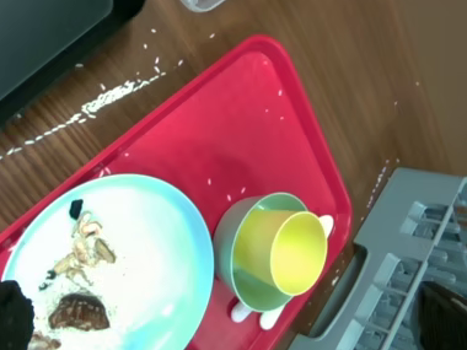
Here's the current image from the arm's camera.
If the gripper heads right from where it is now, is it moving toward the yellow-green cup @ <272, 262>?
Yes.
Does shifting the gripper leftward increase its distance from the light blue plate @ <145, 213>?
No.
